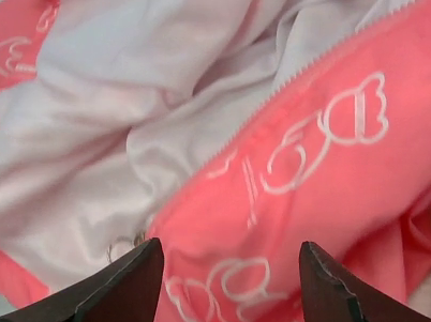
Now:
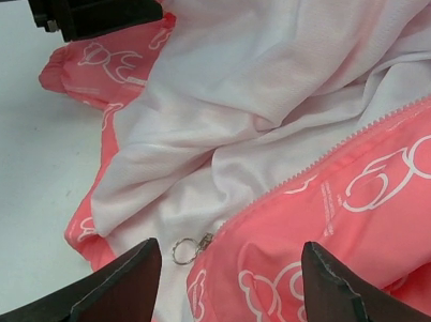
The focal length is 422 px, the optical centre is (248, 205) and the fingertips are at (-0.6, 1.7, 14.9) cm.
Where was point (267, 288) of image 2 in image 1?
[200, 291]
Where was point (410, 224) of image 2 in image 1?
[335, 201]
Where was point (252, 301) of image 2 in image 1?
[184, 309]
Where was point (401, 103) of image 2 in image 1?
[312, 55]
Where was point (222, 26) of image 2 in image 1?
out of view
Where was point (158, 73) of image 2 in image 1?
[48, 55]
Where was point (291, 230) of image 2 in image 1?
[215, 222]
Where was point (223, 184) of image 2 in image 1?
[145, 174]
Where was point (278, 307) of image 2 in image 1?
[216, 309]
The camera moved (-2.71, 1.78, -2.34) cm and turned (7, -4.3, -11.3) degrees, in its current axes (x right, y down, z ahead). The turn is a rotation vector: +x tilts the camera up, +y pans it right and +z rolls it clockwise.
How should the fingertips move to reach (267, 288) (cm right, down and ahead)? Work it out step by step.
Match in image 1: (200, 291)
Lens distortion: small
With the camera's turn undone = (200, 291) rotated by (-7, 4.3, 11.3) degrees = (209, 337)
Parallax in x = 209 - 267 = -58 px
Pixels from centre = 209 - 248 = -39 px
Depth = (focal length * move right - pixels from centre * move ahead) / parallax = (422 * (-2.71) - (-39) * (-2.34)) / (-58) = (-1143.62 - 91.26) / (-58) = -1234.88 / (-58) = 21.3 cm
Right of the camera = (x - centre x) * depth / focal length = (267 - 248) * 21.3 / 422 = 1.0 cm
Down from the camera = (y - centre y) * depth / focal length = (288 - 205) * 21.3 / 422 = 4.2 cm
Offset = (right, down, depth) - fingertips = (1.0, 4.2, 21.3) - (-0.6, 1.7, 14.9) = (1.6, 2.5, 6.4) cm
If I closed now, would that point be between the fingertips? no
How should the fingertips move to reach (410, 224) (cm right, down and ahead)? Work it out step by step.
Match in image 1: (335, 201)
Lens distortion: small
With the camera's turn undone = (335, 201) rotated by (-7, 4.3, 11.3) degrees = (363, 274)
Parallax in y = 274 - 224 = 50 px
Pixels from centre = 274 - 205 = 69 px
Depth = (focal length * move down - pixels from centre * move ahead) / parallax = (422 * 1.78 - 69 * (-2.34)) / 50 = (751.16 - (-161.46)) / 50 = 912.62 / 50 = 18.3 cm
Right of the camera = (x - centre x) * depth / focal length = (410 - 248) * 18.3 / 422 = 7.0 cm
Down from the camera = (y - centre y) * depth / focal length = (224 - 205) * 18.3 / 422 = 0.8 cm
Offset = (right, down, depth) - fingertips = (7.0, 0.8, 18.3) - (-0.6, 1.7, 14.9) = (7.6, -0.9, 3.4) cm
If I closed now, would that point be between the fingertips? no
